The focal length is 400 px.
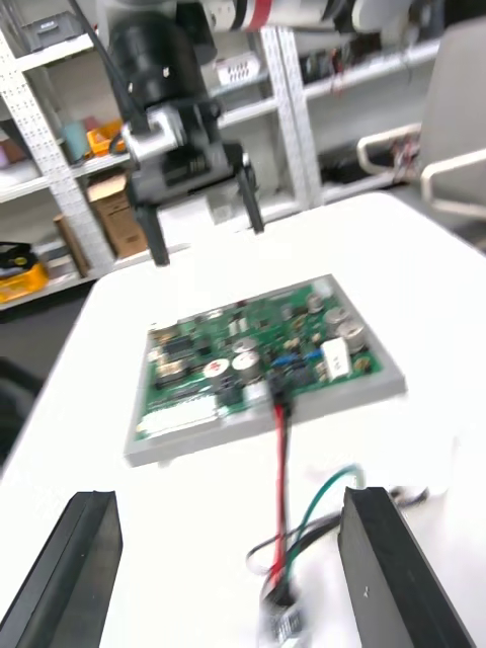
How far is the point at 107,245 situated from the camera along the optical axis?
256.9 cm

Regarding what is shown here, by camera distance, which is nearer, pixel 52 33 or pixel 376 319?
pixel 376 319

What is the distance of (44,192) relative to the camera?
2.615 metres

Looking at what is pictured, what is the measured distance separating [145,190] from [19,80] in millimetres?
2274

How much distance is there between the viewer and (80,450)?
1.656 ft

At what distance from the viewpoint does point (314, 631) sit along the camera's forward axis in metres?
0.281

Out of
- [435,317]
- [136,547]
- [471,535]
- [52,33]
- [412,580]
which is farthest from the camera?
[52,33]

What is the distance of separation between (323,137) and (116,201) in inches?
58.47

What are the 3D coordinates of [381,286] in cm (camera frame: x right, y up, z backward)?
(22.2, 5.7, -62.2)

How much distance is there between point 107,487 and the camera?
0.442 m

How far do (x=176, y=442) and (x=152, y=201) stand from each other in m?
0.230

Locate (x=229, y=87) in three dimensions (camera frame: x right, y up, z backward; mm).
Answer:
(-58, 1350, -2260)

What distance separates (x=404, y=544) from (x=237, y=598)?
292mm

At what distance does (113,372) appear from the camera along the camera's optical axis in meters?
0.634

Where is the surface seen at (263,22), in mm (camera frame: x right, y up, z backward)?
(27, 335, -438)

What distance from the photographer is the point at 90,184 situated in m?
2.484

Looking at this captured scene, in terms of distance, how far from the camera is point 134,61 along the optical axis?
36.2 cm

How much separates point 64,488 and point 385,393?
388 mm

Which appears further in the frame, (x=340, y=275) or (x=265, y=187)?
(x=265, y=187)

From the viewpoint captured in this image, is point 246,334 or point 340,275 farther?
point 340,275

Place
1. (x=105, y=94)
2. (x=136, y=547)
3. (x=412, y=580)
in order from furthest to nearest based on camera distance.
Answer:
(x=105, y=94) > (x=136, y=547) > (x=412, y=580)

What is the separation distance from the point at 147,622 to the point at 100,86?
9.144 ft

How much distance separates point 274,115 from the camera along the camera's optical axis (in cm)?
248.1
